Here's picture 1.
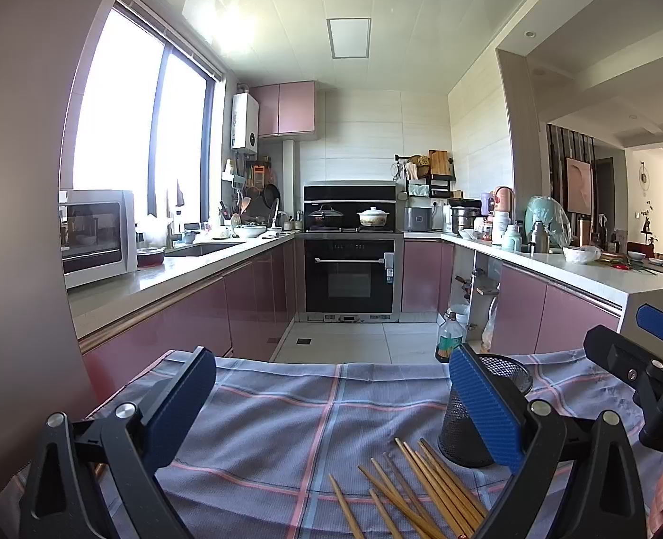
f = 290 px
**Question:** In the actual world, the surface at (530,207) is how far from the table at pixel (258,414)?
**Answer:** 1.9 meters

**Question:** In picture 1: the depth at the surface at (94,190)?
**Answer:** 0.6 meters

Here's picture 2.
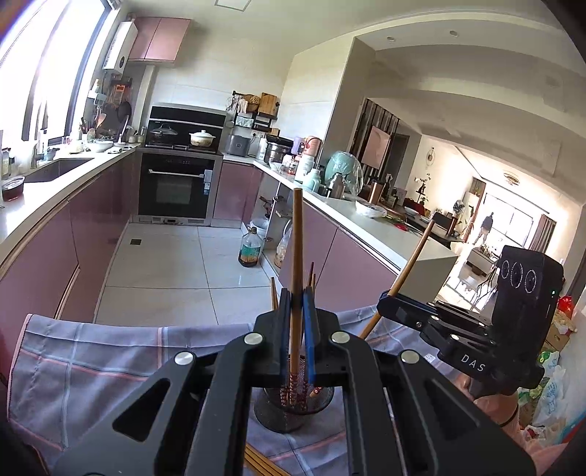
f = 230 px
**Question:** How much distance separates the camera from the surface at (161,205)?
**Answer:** 2.0 meters

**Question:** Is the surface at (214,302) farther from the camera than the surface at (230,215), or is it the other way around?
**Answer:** the surface at (230,215)

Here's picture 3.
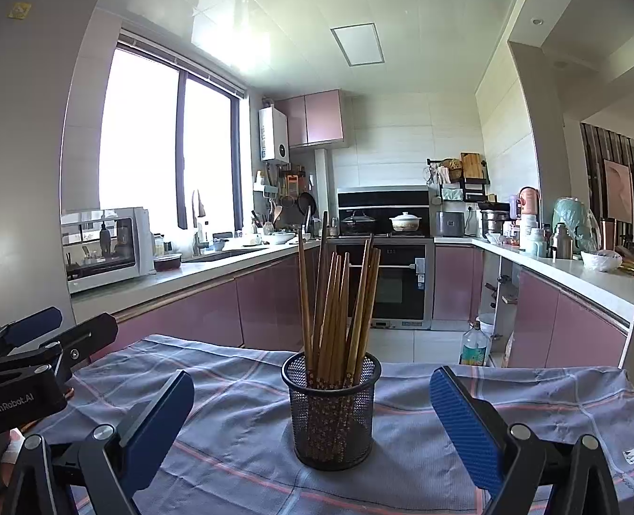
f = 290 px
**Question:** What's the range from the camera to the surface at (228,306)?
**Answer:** 1.1 meters

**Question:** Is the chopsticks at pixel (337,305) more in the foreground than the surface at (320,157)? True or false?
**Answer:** true

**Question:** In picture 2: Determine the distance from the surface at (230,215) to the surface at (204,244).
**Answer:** 0.5 meters

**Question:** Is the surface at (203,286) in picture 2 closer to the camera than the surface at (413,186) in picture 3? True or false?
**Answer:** true

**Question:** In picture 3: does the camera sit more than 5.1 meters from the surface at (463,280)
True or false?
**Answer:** false

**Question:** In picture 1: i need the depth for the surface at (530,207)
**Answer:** 1.5 meters

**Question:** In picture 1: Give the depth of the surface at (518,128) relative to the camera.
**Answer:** 1.5 meters

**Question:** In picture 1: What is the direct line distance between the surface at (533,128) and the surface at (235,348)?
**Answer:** 2.3 meters

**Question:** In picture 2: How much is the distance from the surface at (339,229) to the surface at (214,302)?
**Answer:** 0.9 meters

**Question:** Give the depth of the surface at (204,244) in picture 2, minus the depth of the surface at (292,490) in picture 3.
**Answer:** 1.8 meters

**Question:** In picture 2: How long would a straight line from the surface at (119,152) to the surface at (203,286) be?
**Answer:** 1.2 meters

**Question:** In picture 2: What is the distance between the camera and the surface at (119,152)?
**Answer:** 1.2 meters

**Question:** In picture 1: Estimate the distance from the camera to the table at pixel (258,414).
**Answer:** 0.3 meters

